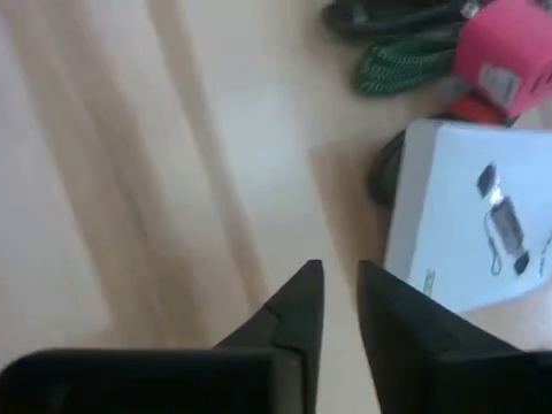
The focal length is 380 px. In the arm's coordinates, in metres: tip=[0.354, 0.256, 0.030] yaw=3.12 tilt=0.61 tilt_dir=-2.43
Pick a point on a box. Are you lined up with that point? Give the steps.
Box: at (488, 213)
Going straight down, the gripper lands at: (282, 259)
Offset right in the picture ≈ 0.080 m
Offset up in the picture ≈ 0.019 m
Picture right, in the arm's axes = (cos(yaw), sin(yaw)) = (cos(3.12), sin(3.12)) = (-1.000, 0.022)
Picture up, in the arm's axes = (-sin(yaw), cos(yaw)) = (-0.022, -1.000)
Move = offset right × picture right + offset up × picture up = 0.080 × (-1.000, 0.022) + 0.019 × (-0.022, -1.000) = (-0.080, -0.017) m
New position = tip + move = (0.354, 0.256) + (-0.080, -0.017) = (0.274, 0.239) m
Distance to move = √((-0.080)² + (-0.017)²) = 0.082 m
Lined up (within 0.02 m)? 0.082 ≥ 0.02, so no
